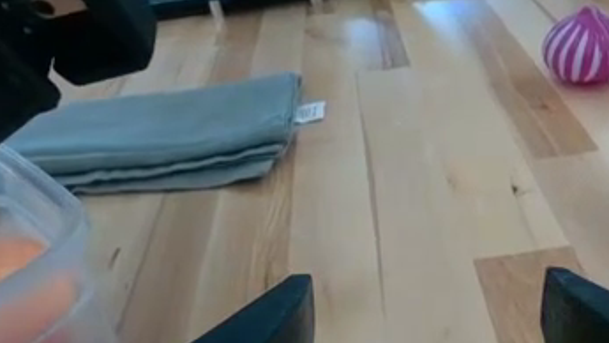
Are the gripper fingertips closer than 21in to the grey cloth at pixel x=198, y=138?
yep
